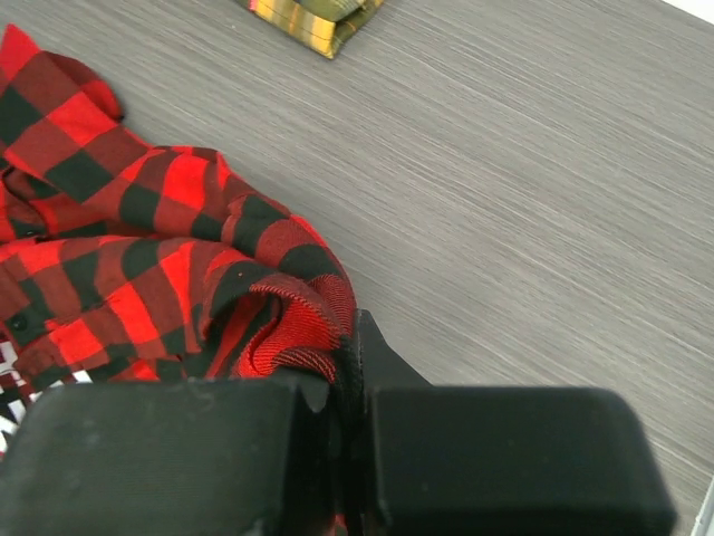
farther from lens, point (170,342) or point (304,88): point (304,88)
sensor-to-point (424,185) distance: 40 centimeters
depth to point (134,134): 38 centimeters
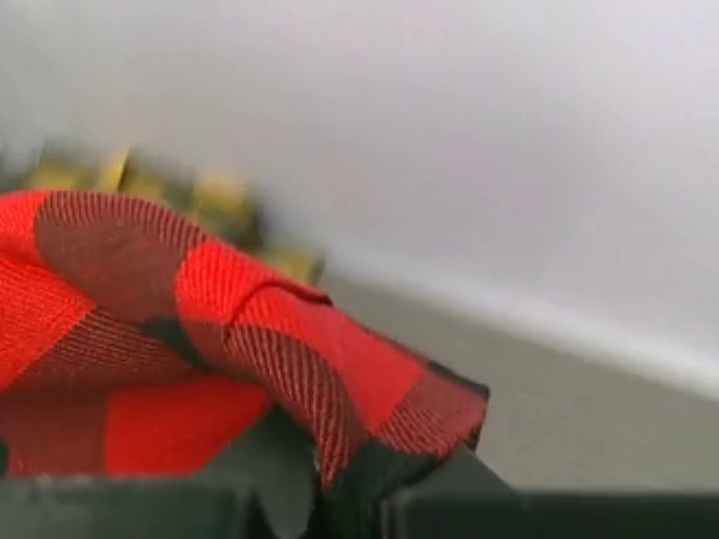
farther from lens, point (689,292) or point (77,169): point (77,169)
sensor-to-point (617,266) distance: 62 centimeters
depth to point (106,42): 66 centimeters
